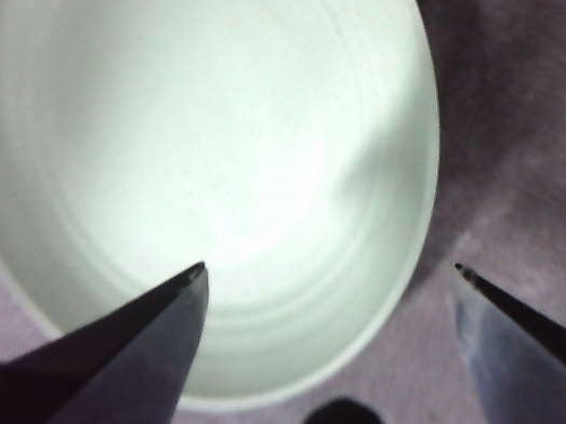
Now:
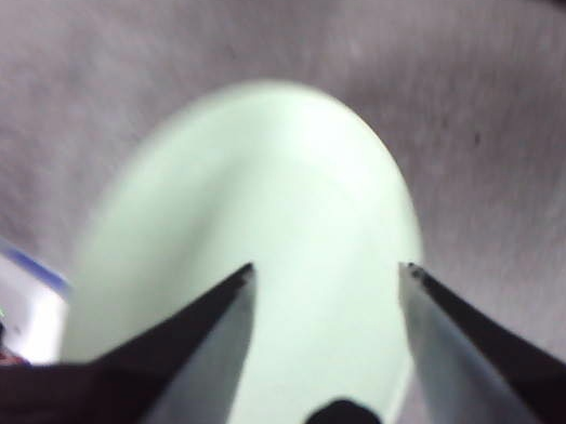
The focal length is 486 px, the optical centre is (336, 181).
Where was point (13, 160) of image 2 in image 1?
out of view
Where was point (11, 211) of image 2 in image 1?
out of view
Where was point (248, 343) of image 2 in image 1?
on the gripper
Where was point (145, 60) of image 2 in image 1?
out of view
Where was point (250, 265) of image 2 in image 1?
on the gripper
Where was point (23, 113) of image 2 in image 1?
out of view
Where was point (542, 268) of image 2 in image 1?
out of view
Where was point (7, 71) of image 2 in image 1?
out of view
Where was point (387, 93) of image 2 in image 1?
[537, 108]
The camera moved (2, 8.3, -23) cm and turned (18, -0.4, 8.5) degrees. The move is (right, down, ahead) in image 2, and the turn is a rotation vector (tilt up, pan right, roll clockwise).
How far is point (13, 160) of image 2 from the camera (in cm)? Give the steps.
In image 1: out of view, so can't triangulate
Estimated depth ≈ 50.4 cm
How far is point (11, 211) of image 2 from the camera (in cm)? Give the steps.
In image 1: out of view, so can't triangulate
Estimated depth ≈ 50.4 cm
